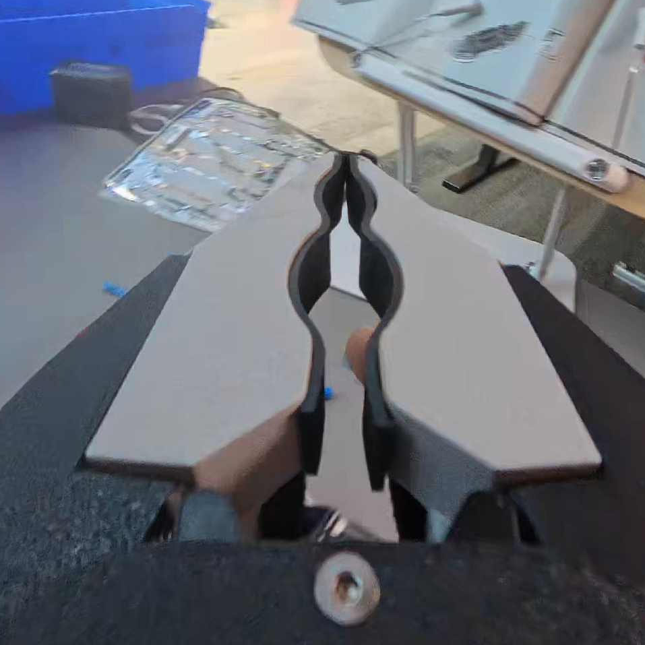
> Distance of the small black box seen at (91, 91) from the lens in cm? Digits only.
54.3
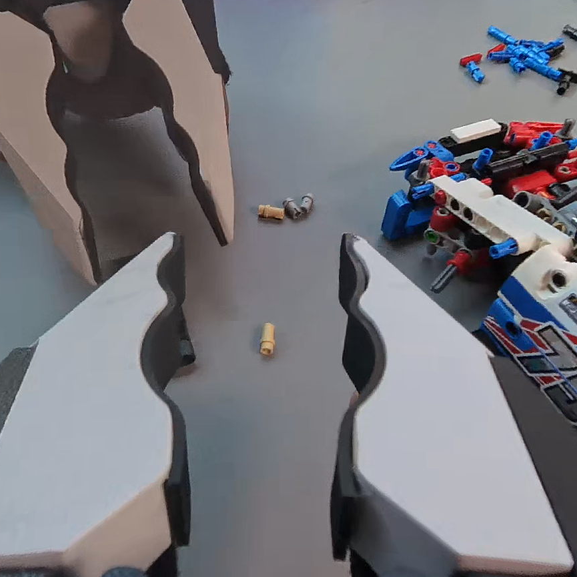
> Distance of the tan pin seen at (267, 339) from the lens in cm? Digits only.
20.6
